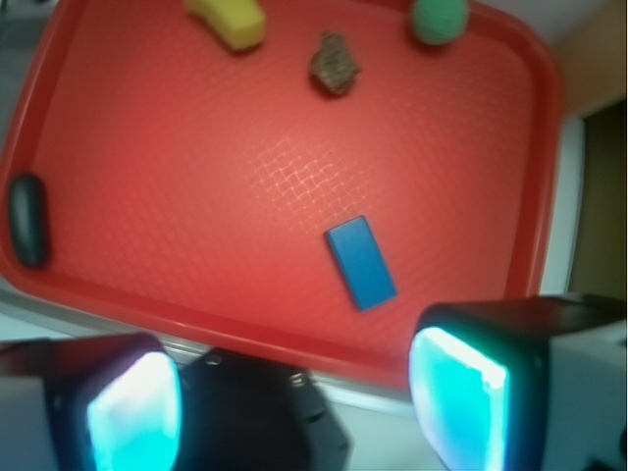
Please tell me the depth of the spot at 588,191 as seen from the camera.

The camera sees the spot at 588,191 at a depth of 24.8 centimetres.

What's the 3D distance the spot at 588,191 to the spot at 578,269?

The 3D distance between the spot at 588,191 and the spot at 578,269 comes to 6.5 centimetres.

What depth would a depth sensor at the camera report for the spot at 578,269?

The camera is separated from the spot at 578,269 by 24.7 centimetres.

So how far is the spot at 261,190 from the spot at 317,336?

As the crow flies, the spot at 261,190 to the spot at 317,336 is 11.4 centimetres.

